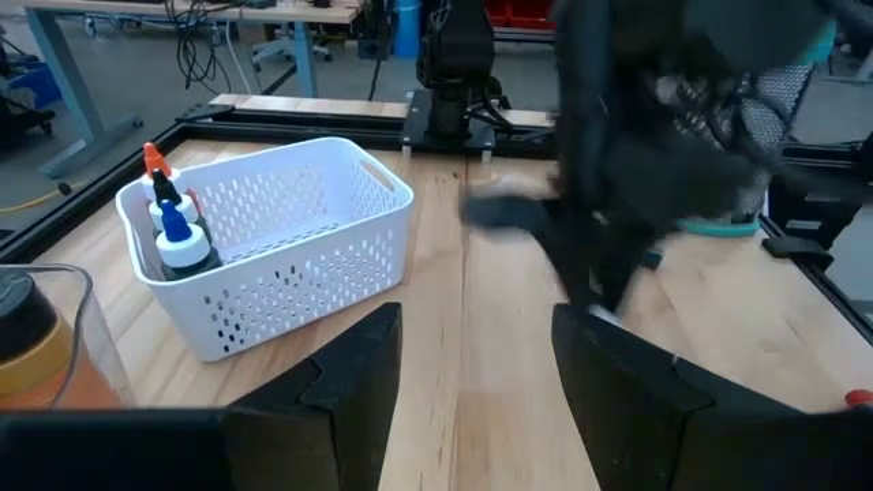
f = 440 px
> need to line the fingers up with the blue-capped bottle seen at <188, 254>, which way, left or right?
Left, I think.
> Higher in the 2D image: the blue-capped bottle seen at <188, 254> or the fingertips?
In the 2D image, the blue-capped bottle seen at <188, 254> appears higher than the fingertips.
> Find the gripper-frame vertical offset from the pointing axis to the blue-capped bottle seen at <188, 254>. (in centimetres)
For the arm to point straight at the blue-capped bottle seen at <188, 254>, its up/down shift in gripper coordinates is 3.8 centimetres down.
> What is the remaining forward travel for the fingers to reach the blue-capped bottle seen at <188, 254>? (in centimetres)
The blue-capped bottle seen at <188, 254> is 15.1 centimetres ahead.
